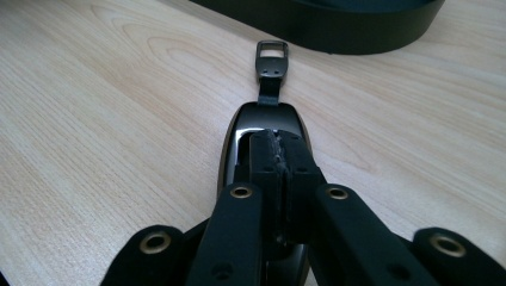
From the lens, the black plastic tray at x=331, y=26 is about 0.162 meters away.
